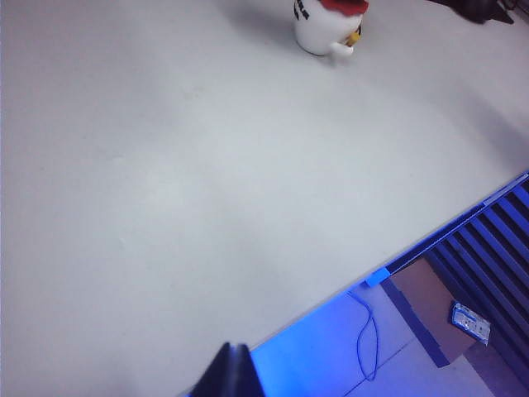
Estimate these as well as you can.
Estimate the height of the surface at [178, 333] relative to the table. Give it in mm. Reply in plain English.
Its height is 0 mm.
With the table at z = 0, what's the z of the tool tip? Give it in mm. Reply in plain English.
I'd estimate 64 mm.
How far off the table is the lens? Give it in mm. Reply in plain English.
The camera is at 161 mm.
